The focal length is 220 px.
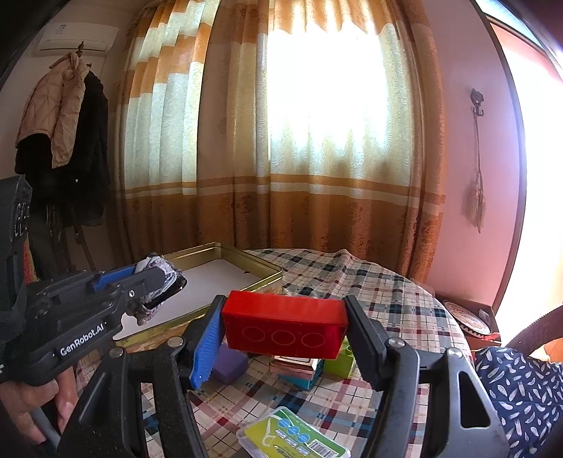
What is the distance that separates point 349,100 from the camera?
60.1 cm

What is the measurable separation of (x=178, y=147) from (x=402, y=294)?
1144 mm

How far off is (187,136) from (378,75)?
2.858 feet

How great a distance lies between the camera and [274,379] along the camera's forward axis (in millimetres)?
199

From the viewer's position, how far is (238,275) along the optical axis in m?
0.406

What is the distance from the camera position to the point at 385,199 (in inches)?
26.45

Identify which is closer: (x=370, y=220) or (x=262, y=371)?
(x=262, y=371)

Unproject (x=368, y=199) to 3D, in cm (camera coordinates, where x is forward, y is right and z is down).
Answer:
(68.4, 28.5, -14.7)

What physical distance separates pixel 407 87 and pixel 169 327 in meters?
0.838

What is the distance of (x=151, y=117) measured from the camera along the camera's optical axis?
0.935m

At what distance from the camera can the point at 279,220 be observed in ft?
2.651

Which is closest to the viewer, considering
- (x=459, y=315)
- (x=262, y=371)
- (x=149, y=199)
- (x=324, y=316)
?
(x=324, y=316)

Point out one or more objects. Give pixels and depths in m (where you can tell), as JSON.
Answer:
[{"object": "green-label packet", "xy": [292, 437]}, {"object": "red box", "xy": [286, 326], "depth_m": 0.097}, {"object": "bench", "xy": [405, 299], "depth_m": 0.321}]

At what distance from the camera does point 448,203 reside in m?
0.640

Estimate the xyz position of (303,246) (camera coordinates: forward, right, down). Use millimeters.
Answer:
(820, 73, 14)

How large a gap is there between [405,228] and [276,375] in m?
0.600

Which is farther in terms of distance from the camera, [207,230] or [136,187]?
[136,187]

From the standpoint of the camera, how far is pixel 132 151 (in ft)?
3.548
